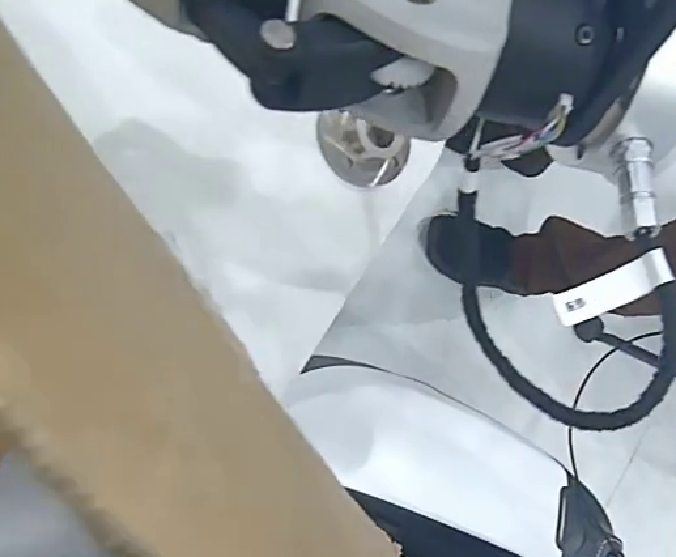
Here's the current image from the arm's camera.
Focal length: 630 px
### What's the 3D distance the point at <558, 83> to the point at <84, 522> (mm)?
roughly 167 mm

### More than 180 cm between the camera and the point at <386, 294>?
No

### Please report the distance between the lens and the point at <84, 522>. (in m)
Approximately 0.087 m.

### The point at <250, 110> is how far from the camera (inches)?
Looks like 14.2 in.

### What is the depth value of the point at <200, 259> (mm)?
350 mm, roughly.

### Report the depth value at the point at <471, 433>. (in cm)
I'd estimate 77.4 cm.

